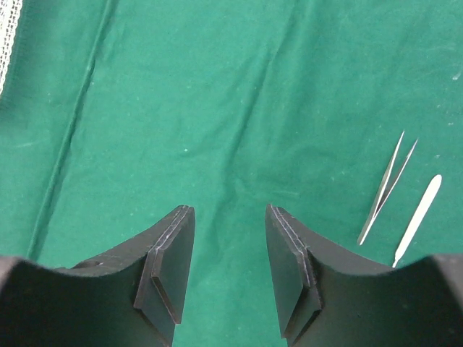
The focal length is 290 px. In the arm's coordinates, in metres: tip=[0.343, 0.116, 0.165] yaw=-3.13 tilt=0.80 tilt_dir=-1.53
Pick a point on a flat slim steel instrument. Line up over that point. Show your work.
Flat slim steel instrument: at (419, 217)
Where the gripper would land: (230, 179)
Error right in the image ≈ 0.207 m
Error up in the image ≈ -0.041 m
Image right, in the arm's axes = (cos(yaw), sin(yaw)) = (cos(-3.13), sin(-3.13)) = (-1.000, -0.012)
Image up, in the arm's axes = (-sin(yaw), cos(yaw)) = (0.012, -1.000)
Move = error right * image right + error up * image up = 0.207 * (-1.000, -0.012) + (-0.041) * (0.012, -1.000) = (-0.207, 0.039) m
Target = tip + move = (0.343, 0.116) + (-0.207, 0.039) = (0.136, 0.155) m
Length of the move = sqrt((-0.207)^2 + 0.039^2) = 0.211 m
Lined up to begin with (within 0.02 m)? 0.211 >= 0.02, so no
